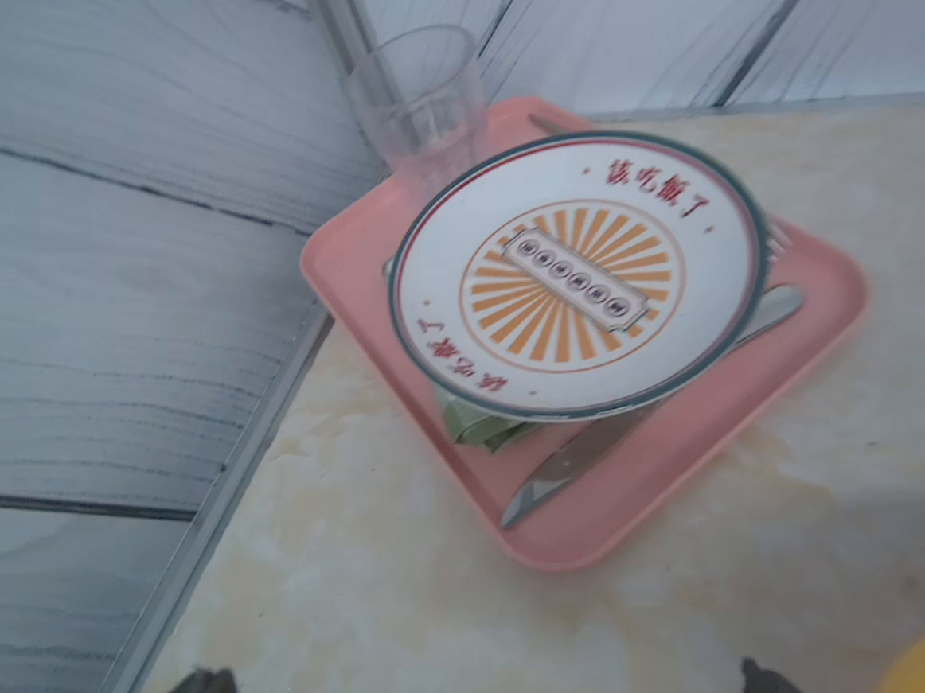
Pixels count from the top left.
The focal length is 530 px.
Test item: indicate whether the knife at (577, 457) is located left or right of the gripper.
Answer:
Right.
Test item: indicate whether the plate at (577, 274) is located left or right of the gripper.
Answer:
Right.
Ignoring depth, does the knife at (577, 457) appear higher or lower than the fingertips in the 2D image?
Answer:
Higher.
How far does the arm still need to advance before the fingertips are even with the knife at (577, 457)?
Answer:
14.5 cm.
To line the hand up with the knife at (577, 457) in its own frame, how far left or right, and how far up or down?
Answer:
Right 5.6 cm / down 5.9 cm.
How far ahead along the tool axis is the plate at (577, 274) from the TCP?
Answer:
21.6 cm.
